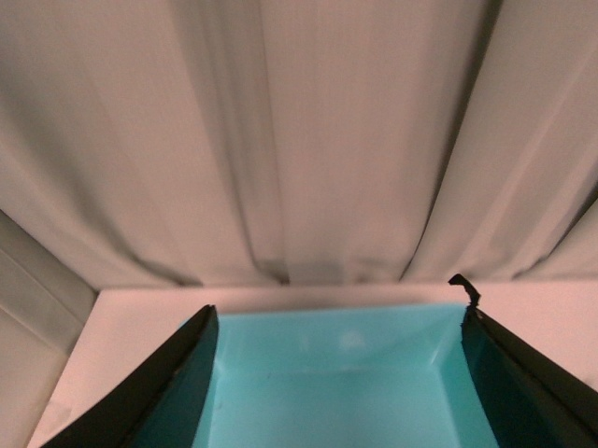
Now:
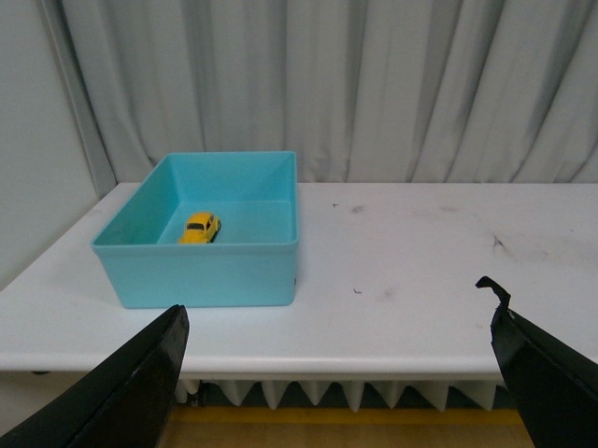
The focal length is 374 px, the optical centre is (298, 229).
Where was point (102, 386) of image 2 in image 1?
on the gripper
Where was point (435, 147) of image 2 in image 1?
out of view
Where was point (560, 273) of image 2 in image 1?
out of view
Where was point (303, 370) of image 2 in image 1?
out of view
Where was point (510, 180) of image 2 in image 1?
out of view
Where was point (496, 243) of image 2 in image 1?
out of view
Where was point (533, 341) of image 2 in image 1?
on the gripper
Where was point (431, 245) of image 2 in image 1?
out of view
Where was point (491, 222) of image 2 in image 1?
out of view
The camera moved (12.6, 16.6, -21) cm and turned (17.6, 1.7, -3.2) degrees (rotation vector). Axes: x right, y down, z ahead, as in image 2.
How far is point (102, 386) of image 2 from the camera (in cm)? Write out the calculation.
In image 1: it moves with the camera, so can't triangulate
Depth by eye ≈ 7.0 cm
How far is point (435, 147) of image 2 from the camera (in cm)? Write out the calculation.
In image 1: out of view, so can't triangulate
Depth by eye ≈ 70.8 cm
